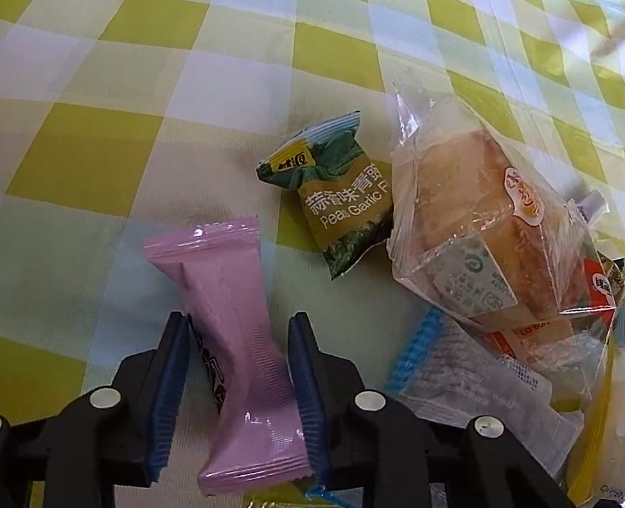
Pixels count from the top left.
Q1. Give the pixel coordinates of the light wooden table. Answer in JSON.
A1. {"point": null}

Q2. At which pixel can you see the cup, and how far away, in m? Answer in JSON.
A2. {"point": null, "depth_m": null}

